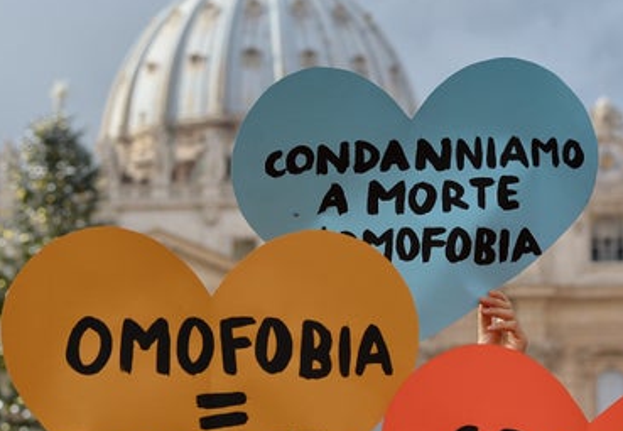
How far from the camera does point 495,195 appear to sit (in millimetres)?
6188

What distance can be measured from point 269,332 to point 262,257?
0.15m

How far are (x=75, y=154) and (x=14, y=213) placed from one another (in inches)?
43.2

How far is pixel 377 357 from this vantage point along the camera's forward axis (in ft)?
17.6

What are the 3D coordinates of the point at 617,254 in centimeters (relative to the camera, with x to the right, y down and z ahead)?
(781, 99, 6705)

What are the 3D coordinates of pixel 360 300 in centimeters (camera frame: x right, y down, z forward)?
(10, 17, 537)

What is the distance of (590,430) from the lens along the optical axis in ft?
16.8

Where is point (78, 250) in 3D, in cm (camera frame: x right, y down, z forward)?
(-48, 7, 541)

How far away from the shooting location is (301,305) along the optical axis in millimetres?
5389

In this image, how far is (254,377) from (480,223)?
1.02 metres

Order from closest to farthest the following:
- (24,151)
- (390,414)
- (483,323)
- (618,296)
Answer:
(390,414)
(483,323)
(24,151)
(618,296)

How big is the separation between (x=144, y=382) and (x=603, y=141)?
205ft

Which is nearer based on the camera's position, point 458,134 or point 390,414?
point 390,414

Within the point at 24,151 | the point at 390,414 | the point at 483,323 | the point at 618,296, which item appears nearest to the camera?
the point at 390,414

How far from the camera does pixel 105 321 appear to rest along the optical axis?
17.8 ft

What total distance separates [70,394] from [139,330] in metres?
0.20

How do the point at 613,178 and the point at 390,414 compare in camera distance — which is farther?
the point at 613,178

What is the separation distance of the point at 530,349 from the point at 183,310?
195 feet

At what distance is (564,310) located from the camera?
66531 millimetres

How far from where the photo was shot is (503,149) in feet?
20.5

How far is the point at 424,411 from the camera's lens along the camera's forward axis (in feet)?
16.7

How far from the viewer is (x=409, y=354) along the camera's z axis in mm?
5372

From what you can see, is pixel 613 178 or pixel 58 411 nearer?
pixel 58 411
